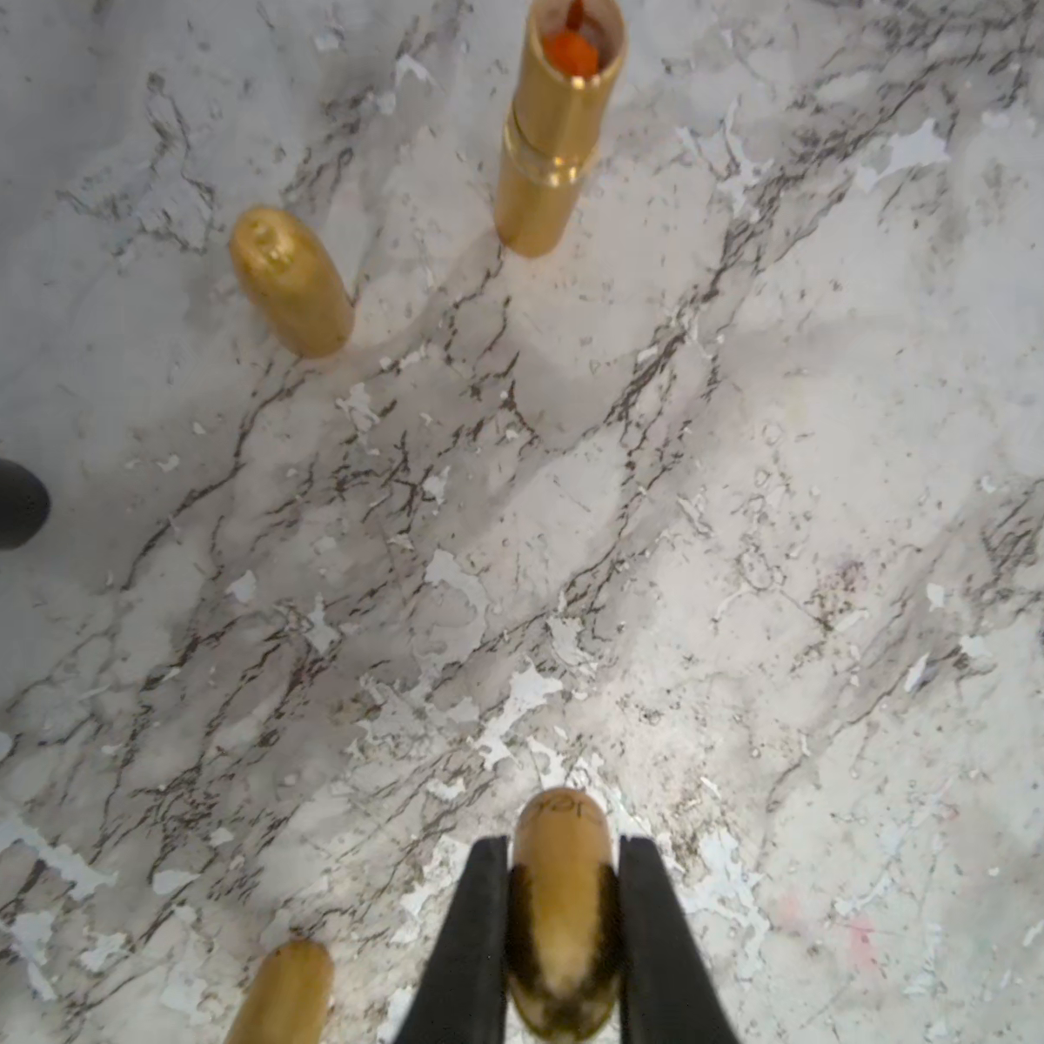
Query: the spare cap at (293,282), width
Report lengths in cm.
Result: Something like 1.7 centimetres.
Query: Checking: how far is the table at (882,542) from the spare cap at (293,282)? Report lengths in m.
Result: About 0.162 metres apart.
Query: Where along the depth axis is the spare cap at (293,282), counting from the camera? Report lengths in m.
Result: Maybe 0.110 metres.
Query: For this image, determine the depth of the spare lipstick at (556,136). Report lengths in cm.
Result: Its depth is about 10.5 centimetres.
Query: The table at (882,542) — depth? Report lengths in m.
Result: 0.168 metres, roughly.
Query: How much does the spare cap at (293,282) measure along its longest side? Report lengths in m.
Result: Approximately 0.036 metres.
